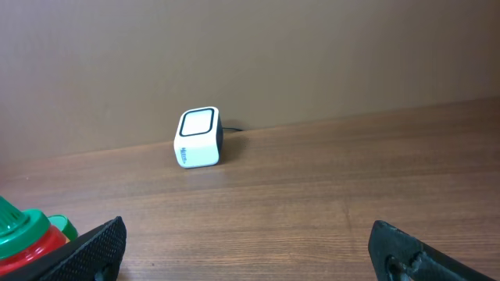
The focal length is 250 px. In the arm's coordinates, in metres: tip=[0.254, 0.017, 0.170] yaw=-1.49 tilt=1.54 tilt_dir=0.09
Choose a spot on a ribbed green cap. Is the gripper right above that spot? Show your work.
Ribbed green cap: pixel (25, 225)
Spot straight below the gripper: below the image
Gap right in the image ≈ -0.243 m
Gap up in the image ≈ 0.117 m
Image right, in the arm's axes = (cos(yaw), sin(yaw)) = (cos(-1.49), sin(-1.49)) = (0.081, -0.997)
Image up, in the arm's axes = (-sin(yaw), cos(yaw)) = (0.997, 0.081)
Move = gap right * image right + gap up * image up = -0.243 * (0.081, -0.997) + 0.117 * (0.997, 0.081) = (0.097, 0.252) m
Target = tip + move = (0.254, 0.017) + (0.097, 0.252) = (0.351, 0.269) m
Distance to move = sqrt(0.097^2 + 0.252^2) = 0.270 m
Lined up (within 0.02 m)? 0.270 >= 0.02, so no
